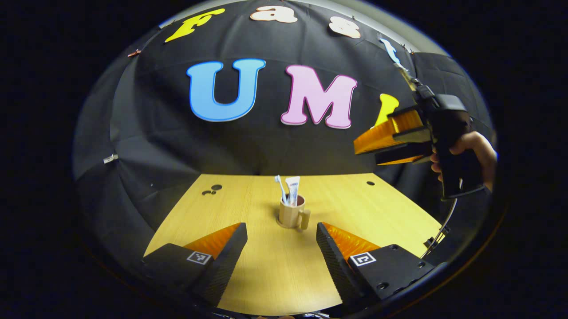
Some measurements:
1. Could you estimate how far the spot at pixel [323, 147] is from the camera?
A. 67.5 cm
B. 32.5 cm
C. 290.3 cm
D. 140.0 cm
A
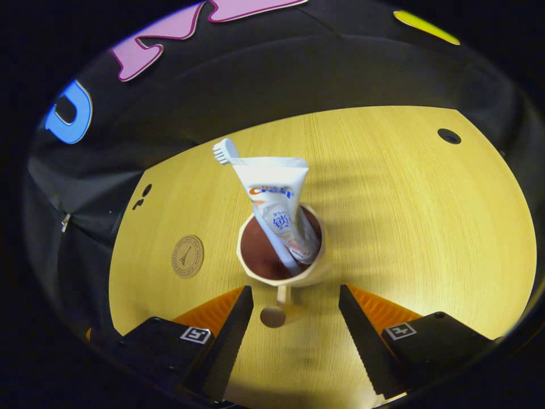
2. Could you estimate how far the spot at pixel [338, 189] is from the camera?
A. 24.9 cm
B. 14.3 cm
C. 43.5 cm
A
